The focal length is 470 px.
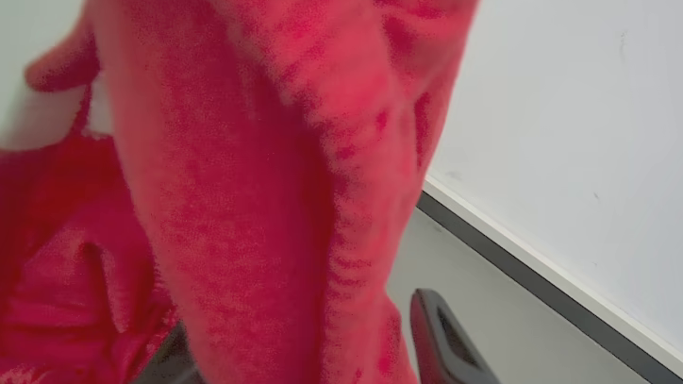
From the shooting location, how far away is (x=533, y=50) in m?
0.612

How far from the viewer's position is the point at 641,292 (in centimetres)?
55.9

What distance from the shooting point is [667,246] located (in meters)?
0.559

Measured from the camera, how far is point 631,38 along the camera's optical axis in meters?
0.538

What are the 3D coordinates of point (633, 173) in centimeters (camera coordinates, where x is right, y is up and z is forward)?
(35.1, 2.2, 57.2)

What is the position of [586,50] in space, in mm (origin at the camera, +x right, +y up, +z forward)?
(285, 163, 577)

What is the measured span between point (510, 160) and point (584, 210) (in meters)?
0.112

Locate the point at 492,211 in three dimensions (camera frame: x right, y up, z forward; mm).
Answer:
(206, -28, 641)

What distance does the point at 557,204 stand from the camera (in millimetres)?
615

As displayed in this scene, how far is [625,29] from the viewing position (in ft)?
1.772

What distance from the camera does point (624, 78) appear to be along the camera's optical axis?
554mm

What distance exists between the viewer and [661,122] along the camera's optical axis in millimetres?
538

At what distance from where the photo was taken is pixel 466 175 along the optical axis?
0.661 m
